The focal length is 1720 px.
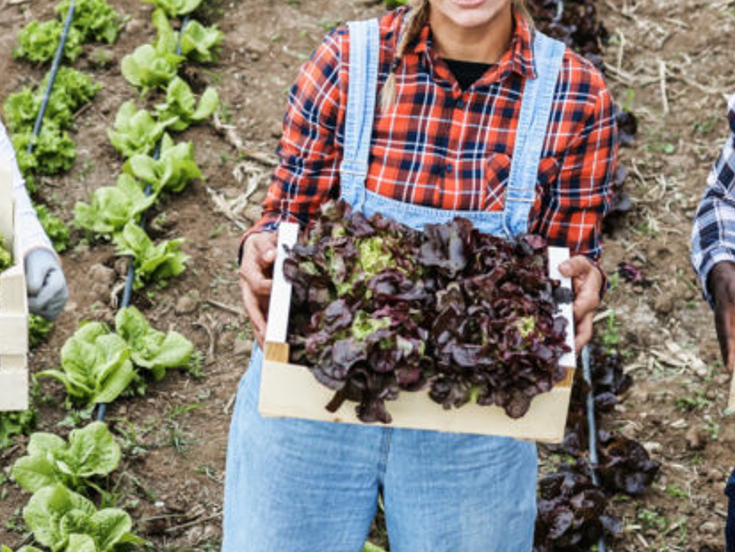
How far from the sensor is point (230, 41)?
7.18 metres

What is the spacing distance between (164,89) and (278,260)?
360cm

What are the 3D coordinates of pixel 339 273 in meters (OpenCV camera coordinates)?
(-0.06, 0.00, 3.32)

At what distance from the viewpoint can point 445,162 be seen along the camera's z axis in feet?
11.3

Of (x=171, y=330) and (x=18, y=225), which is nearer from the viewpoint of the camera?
(x=18, y=225)

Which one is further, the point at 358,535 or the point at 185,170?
the point at 185,170

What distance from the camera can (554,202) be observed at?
3478 millimetres

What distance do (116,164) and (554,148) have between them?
10.9 feet

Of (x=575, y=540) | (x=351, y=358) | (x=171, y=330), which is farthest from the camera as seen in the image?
(x=171, y=330)

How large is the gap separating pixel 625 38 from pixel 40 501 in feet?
11.9

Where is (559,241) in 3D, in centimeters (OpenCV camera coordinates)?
(38, -7, 353)

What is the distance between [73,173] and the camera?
6.41 meters

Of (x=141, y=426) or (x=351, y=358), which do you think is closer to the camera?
(x=351, y=358)

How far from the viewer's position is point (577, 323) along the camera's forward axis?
3369 mm

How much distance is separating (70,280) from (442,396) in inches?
115

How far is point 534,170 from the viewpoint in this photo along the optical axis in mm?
3417

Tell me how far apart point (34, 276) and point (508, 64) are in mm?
1005

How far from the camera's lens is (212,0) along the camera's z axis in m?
7.40

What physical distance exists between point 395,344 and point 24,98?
3570 millimetres

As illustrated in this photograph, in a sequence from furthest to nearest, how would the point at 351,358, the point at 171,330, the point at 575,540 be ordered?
the point at 171,330 > the point at 575,540 > the point at 351,358

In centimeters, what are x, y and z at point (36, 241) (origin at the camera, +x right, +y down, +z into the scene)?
(-66, -7, 337)

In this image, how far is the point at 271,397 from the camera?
327 centimetres

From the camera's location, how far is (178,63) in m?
6.86
